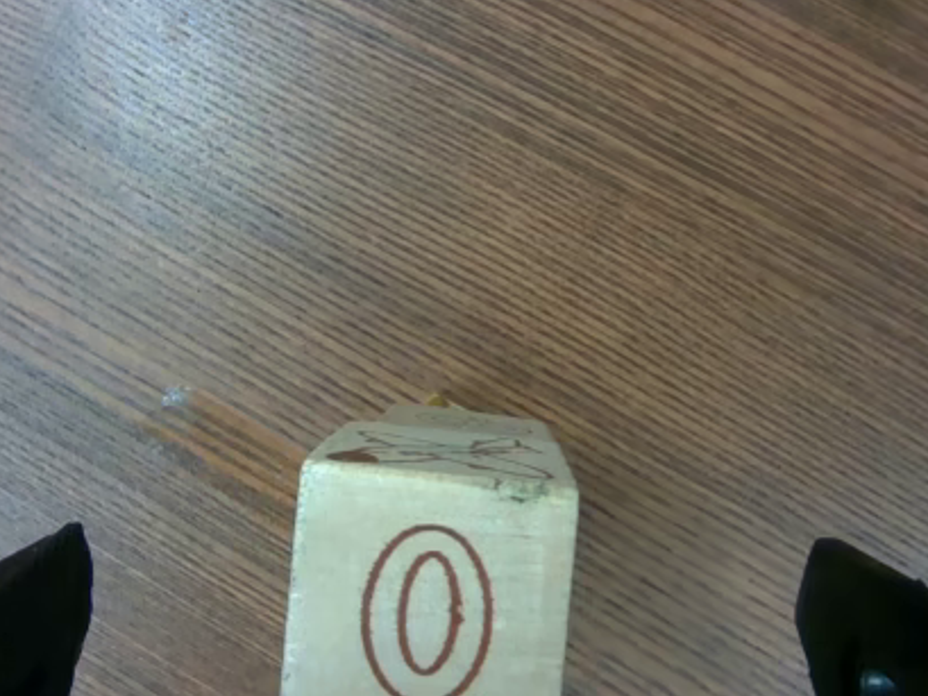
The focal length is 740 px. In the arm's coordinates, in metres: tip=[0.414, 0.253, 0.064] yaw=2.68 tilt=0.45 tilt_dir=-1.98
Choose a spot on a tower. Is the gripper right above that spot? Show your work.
Tower: at (434, 588)
Spot straight below the gripper: (443, 573)
Offset right in the picture: about -0.001 m
Offset up in the picture: about 0.004 m
Picture right, in the arm's axes = (cos(yaw), sin(yaw)) = (cos(2.68), sin(2.68)) = (-0.895, 0.445)
Picture up, in the arm's axes = (-sin(yaw), cos(yaw)) = (-0.445, -0.895)
Move = offset right * picture right + offset up * picture up = -0.001 * (-0.895, 0.445) + 0.004 * (-0.445, -0.895) = (-0.001, -0.004) m
Goal = tip + move = (0.414, 0.253) + (-0.001, -0.004) = (0.413, 0.249) m
Length of the move = sqrt((-0.001)^2 + (-0.004)^2) = 0.004 m
Lined up (within 0.02 m)? 0.004 < 0.02, so yes
